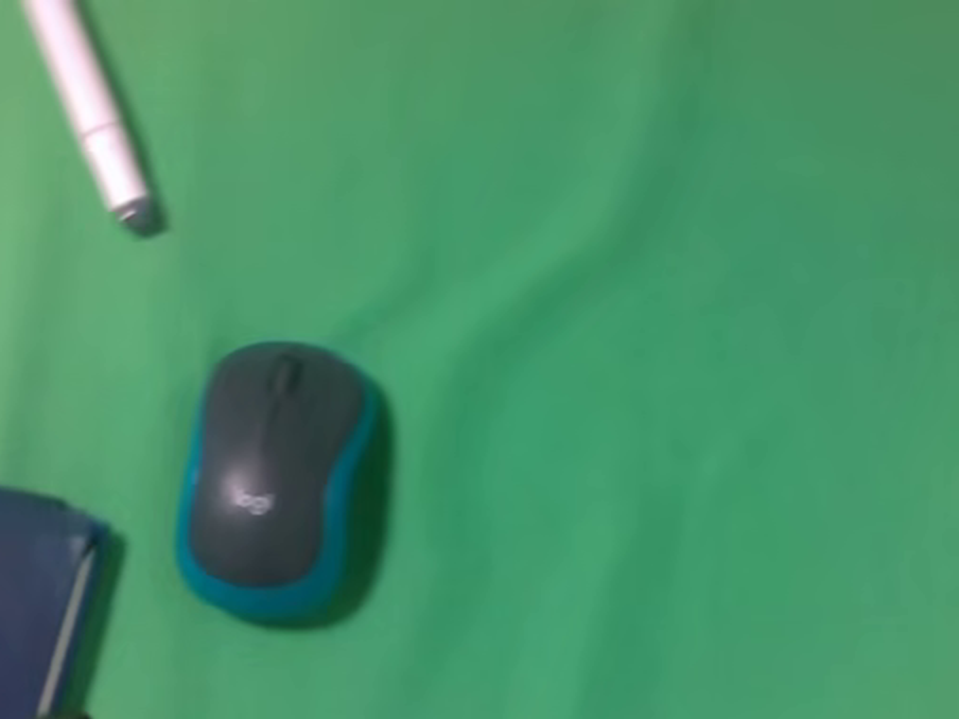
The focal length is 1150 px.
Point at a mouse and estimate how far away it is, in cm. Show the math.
Location: (284, 426)
Edges: (244, 618), (300, 346)
Apparent span = sqrt((300 - 244)**2 + (618 - 346)**2) = 278 px
Physical span ~ 9.6 cm
Depth = focal length * physical span / apparent span = 1150 * 9.6 / 278 = 39.7 cm
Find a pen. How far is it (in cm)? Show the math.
Location: (65, 46)
Edges: (71, 122), (117, 104)
Apparent span = sqrt((117 - 71)**2 + (122 - 104)**2) = 49 px
Physical span ~ 1.8 cm
Depth = focal length * physical span / apparent span = 1150 * 1.8 / 49 = 42.2 cm
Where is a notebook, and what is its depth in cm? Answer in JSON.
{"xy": [2, 562], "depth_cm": 38.7}
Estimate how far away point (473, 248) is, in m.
0.446
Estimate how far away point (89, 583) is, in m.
0.393
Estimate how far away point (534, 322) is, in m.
0.438
